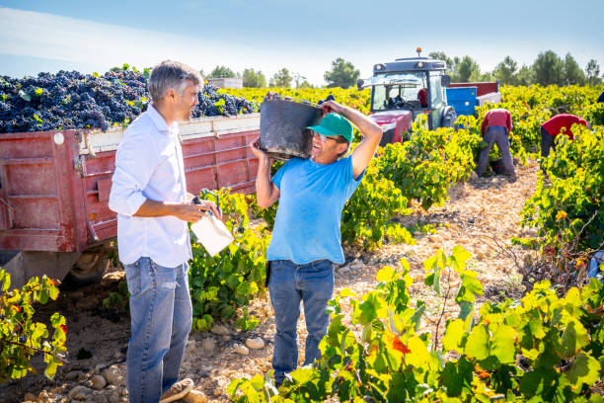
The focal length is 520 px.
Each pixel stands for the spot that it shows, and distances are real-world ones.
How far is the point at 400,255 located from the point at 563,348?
14.5ft

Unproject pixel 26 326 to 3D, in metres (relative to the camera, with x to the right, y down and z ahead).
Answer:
(-1.55, 0.70, 2.91)

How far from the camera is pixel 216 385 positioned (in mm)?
3330

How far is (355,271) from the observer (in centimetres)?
549

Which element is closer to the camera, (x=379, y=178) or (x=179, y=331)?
(x=179, y=331)

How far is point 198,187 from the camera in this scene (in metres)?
4.94

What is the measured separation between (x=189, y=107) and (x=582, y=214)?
347cm

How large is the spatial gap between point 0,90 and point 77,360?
2431 millimetres

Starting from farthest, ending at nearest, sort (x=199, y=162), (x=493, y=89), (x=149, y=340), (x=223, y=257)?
(x=493, y=89)
(x=199, y=162)
(x=223, y=257)
(x=149, y=340)

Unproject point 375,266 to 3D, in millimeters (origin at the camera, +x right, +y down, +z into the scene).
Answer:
(797, 701, 5625)

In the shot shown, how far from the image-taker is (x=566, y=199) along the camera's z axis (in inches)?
173

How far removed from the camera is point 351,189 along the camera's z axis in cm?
286

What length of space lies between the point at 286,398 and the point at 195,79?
1.59 m

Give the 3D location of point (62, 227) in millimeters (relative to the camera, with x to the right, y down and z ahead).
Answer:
(-1696, 185, 3676)

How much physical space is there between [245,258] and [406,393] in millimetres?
2698

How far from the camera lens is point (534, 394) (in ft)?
4.94

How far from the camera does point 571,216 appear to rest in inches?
175

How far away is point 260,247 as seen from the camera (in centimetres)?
411

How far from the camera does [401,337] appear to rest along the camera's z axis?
5.03 feet

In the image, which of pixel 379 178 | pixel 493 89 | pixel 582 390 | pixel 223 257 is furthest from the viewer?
pixel 493 89

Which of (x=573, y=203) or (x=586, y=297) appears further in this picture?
(x=573, y=203)

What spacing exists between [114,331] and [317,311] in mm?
2078
